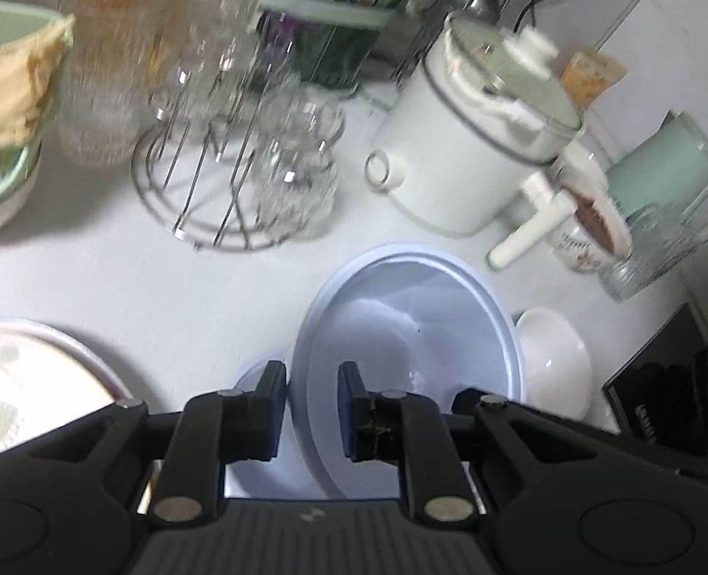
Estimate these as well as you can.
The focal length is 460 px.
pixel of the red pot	Not in this picture.
